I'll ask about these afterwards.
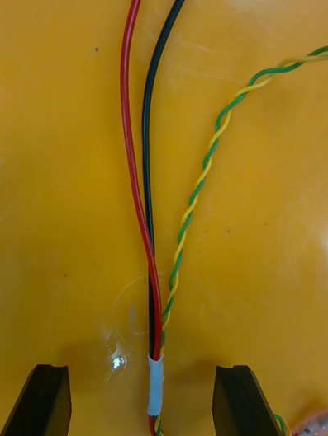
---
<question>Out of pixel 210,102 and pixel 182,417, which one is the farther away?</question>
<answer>Of the two, pixel 210,102 and pixel 182,417, the farther is pixel 182,417.</answer>
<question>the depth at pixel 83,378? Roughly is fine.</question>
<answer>Pixel 83,378 has a depth from the camera of 0.11 meters.</answer>
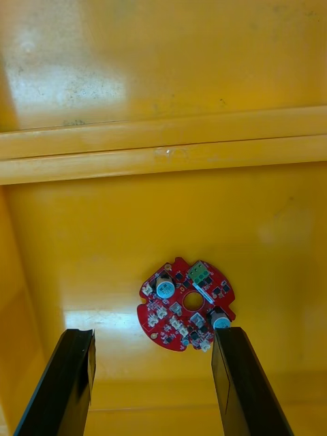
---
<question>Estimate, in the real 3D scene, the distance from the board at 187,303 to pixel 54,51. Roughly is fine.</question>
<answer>The distance of the board at 187,303 from pixel 54,51 is about 0.24 meters.</answer>
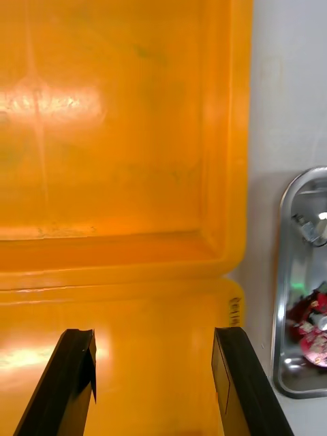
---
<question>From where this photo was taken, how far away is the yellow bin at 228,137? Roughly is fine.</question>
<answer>From the lens, the yellow bin at 228,137 is about 0.20 meters away.</answer>
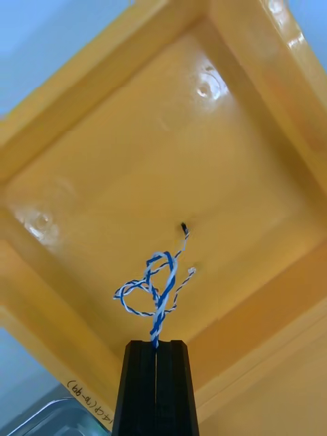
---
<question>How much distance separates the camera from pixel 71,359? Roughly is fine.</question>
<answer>Pixel 71,359 has a depth from the camera of 0.25 meters.</answer>
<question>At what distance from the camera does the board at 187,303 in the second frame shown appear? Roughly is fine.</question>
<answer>The image puts the board at 187,303 in the second frame shown at a depth of 0.25 meters.</answer>
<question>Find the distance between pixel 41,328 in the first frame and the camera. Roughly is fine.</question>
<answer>The distance between the lens and pixel 41,328 in the first frame is 0.10 meters.</answer>
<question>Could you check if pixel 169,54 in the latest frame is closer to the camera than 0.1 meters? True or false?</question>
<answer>False</answer>
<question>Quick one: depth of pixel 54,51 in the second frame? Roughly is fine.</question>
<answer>The distance from the camera to pixel 54,51 in the second frame is 0.20 meters.</answer>
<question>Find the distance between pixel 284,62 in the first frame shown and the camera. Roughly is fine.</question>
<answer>Measured from the camera, pixel 284,62 in the first frame shown is 0.08 meters away.</answer>
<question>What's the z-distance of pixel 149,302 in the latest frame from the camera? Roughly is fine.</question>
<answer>The z-distance from the camera to pixel 149,302 in the latest frame is 0.31 meters.</answer>
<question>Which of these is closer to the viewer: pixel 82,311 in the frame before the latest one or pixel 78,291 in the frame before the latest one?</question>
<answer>From the camera's viewpoint, the closer of pixel 82,311 in the frame before the latest one and pixel 78,291 in the frame before the latest one is pixel 78,291 in the frame before the latest one.</answer>
